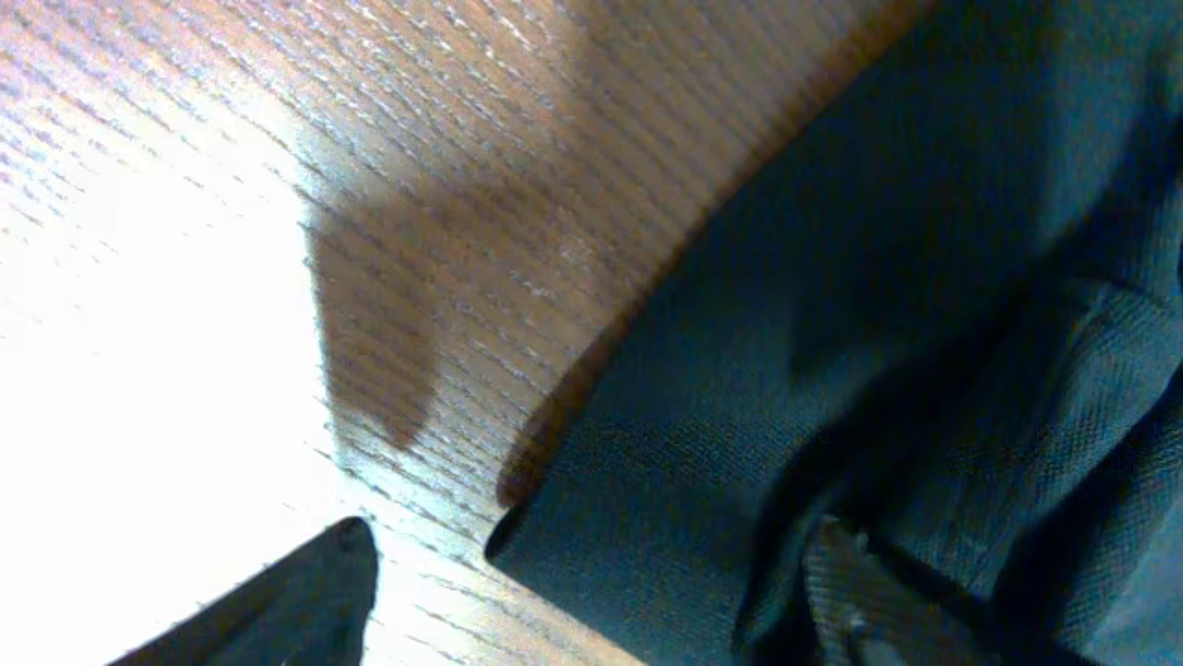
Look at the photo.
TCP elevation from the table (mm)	25
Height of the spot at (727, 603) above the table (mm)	16
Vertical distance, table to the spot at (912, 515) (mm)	29
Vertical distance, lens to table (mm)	103
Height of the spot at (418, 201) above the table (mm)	0
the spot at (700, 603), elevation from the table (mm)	16
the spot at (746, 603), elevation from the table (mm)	17
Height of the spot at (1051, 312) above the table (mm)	26
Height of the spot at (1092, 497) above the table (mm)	37
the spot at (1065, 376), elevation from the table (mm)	33
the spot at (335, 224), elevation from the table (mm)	0
